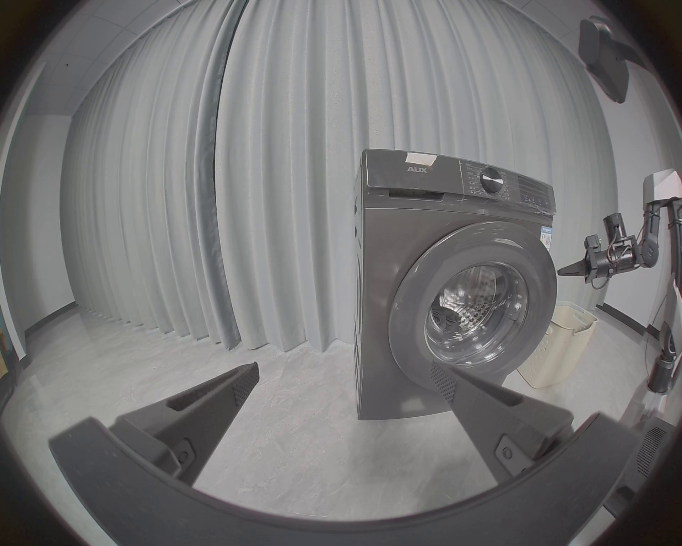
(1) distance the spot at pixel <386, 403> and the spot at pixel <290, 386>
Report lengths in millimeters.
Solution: About 444 mm.
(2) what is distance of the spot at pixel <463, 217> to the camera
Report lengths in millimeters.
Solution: About 351 mm.
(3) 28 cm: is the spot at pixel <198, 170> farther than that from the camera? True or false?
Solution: True.
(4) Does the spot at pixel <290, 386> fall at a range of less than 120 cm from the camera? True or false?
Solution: True.
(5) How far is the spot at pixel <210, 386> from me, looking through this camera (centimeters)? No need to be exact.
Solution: About 6 cm.
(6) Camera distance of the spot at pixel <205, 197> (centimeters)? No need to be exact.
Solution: About 72 cm.
